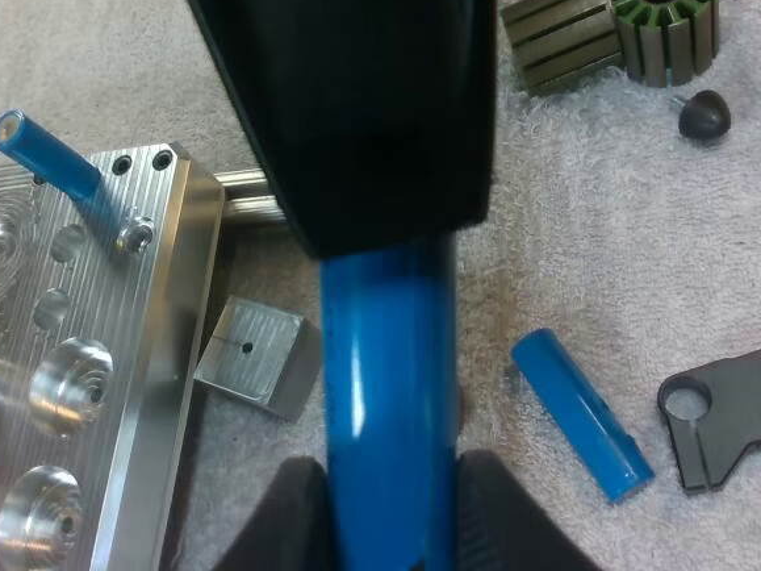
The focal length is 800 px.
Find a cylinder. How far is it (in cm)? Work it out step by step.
Pixel: (385, 374)
Opposite edges: (325, 406), (456, 402)
Size in pixels = sqrt((456 - 325)**2 + (406 - 402)**2) = 131 px
Real size ~ 1.5 cm
Depth = focal length * real size / size in pixels = 800 * 1.5 / 131 = 9.2 cm
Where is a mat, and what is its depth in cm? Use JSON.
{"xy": [529, 269], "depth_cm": 32.7}
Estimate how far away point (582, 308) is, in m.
0.313
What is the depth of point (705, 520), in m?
0.269
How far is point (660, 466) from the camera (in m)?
0.281
